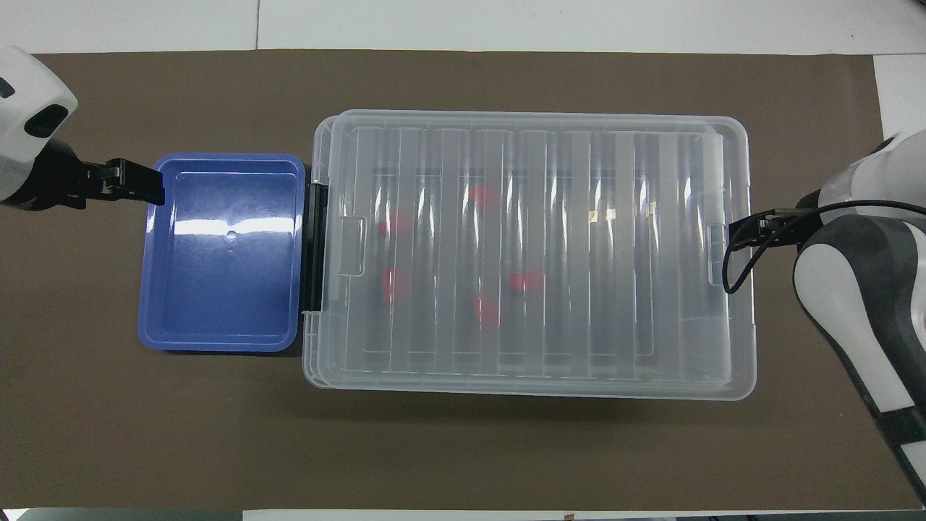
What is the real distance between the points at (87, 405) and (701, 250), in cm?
100.0
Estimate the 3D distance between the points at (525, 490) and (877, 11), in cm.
107.2
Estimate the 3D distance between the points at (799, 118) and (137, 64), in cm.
120.1
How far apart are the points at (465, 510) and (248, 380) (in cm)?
42.0
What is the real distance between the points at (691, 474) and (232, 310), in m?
0.811
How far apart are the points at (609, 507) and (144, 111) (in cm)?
105.7
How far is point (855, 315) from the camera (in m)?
0.369
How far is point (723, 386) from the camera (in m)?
0.654
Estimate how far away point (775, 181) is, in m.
0.878
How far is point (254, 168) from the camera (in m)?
0.857
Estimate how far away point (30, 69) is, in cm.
38.4
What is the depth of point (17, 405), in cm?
83.1
